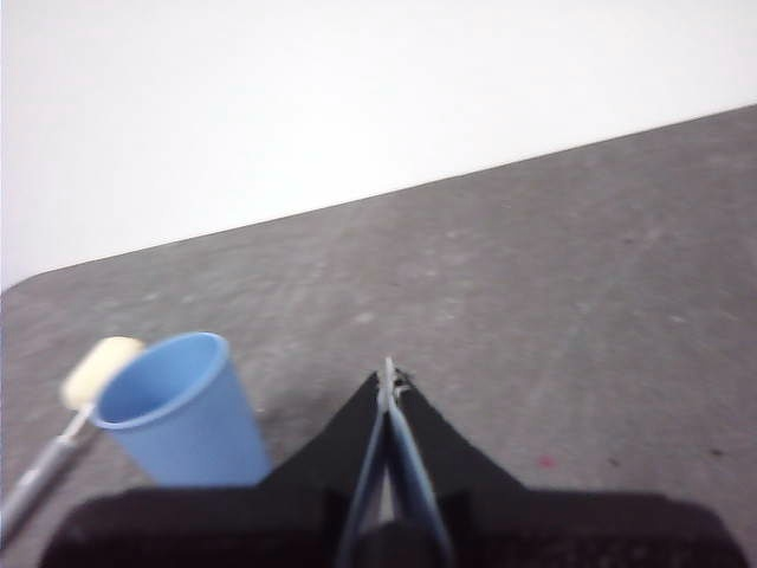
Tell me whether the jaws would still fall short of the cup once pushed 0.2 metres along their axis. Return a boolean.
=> False
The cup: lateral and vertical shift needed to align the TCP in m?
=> Needs 0.117 metres to the left and 0.098 metres down to point at the cup.
